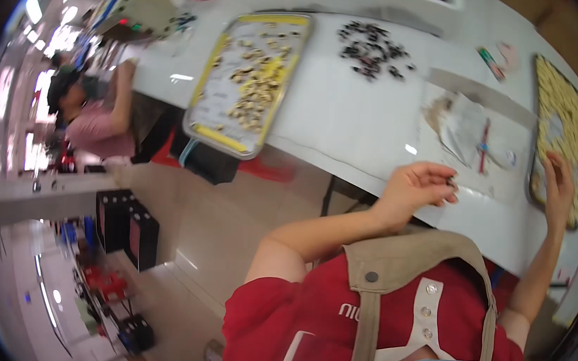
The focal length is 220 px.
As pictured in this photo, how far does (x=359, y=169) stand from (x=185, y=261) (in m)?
2.225

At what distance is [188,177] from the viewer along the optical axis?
168.7 centimetres

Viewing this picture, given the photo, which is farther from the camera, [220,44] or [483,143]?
[220,44]

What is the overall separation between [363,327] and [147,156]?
4.064 feet

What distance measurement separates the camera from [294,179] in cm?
122.6

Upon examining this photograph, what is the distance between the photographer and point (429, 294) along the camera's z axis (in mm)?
182

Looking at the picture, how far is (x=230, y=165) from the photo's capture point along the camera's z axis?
776 millimetres

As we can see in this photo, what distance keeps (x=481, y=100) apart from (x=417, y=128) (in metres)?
0.148

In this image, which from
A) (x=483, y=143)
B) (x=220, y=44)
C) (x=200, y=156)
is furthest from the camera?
(x=200, y=156)

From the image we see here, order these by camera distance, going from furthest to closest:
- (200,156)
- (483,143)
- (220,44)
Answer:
(200,156) > (220,44) > (483,143)

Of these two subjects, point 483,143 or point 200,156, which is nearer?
point 483,143

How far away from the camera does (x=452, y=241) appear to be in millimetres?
209

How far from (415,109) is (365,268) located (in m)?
0.272

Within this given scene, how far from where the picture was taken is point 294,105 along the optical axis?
1.285 ft

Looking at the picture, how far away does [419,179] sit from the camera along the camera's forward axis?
25.2 centimetres

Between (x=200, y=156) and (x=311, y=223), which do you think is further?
(x=200, y=156)

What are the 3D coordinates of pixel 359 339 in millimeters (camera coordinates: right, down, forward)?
(57, 131, 136)

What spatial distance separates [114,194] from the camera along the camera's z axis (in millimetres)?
1917

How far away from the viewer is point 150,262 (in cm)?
183.7

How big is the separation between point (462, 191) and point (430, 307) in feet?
0.687

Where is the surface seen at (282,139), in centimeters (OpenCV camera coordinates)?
(-1.2, -7.8, 40.5)

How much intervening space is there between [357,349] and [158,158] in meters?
1.220

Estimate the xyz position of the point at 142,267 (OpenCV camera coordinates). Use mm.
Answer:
(-1585, 886, 1769)
